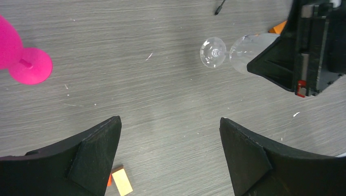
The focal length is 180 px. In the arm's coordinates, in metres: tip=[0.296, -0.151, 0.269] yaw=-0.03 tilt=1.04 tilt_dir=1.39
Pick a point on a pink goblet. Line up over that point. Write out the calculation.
Pink goblet: pixel (25, 64)
Where the gripper would land: (141, 122)
Offset right in the picture ≈ -0.222 m
Offset up in the picture ≈ 0.107 m
Picture right, in the arm's axes = (cos(yaw), sin(yaw)) = (cos(-0.03), sin(-0.03)) = (1.000, -0.030)
Picture up, in the arm's axes = (-sin(yaw), cos(yaw)) = (0.030, 1.000)
Move = offset right × picture right + offset up × picture up = -0.222 × (1.000, -0.030) + 0.107 × (0.030, 1.000) = (-0.219, 0.114) m
Goal = tip + move = (0.296, -0.151) + (-0.219, 0.114) = (0.077, -0.037) m
Distance to move = √((-0.219)² + 0.114²) = 0.247 m
Lined up before moving (within 0.02 m)? 0.247 ≥ 0.02, so no
